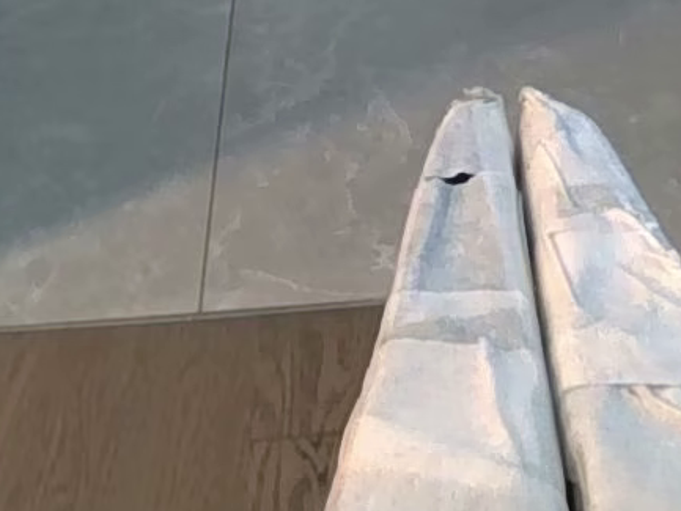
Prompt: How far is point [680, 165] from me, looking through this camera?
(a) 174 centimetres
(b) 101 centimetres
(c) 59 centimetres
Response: (b)

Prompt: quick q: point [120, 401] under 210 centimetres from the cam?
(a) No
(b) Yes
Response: (b)

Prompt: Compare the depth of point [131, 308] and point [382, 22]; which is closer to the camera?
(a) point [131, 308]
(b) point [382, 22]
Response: (a)

